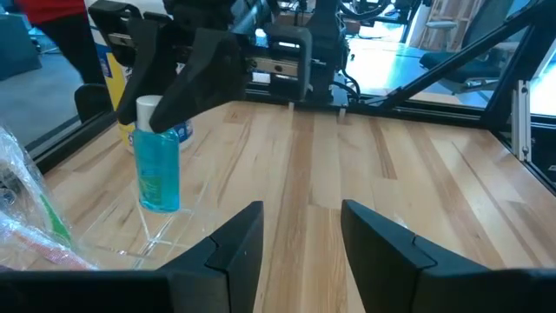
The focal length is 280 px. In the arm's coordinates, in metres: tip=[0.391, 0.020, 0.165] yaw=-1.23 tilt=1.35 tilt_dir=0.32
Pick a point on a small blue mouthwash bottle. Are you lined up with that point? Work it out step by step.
Small blue mouthwash bottle: pixel (158, 156)
Going straight down, the gripper lands: below the picture
Error right in the picture ≈ -0.095 m
Error up in the picture ≈ 0.088 m
Picture right, in the arm's axes = (cos(yaw), sin(yaw)) = (cos(-1.23), sin(-1.23)) = (0.334, -0.942)
Picture up, in the arm's axes = (-sin(yaw), cos(yaw)) = (0.942, 0.334)
Move = error right · picture right + error up · picture up = -0.095 · (0.334, -0.942) + 0.088 · (0.942, 0.334) = (0.051, 0.119) m
Goal = tip + move = (0.391, 0.020) + (0.051, 0.119) = (0.442, 0.139) m
Length of the move = √(0.051² + 0.119²) = 0.129 m
Lined up (within 0.02 m)? 0.129 ≥ 0.02, so no
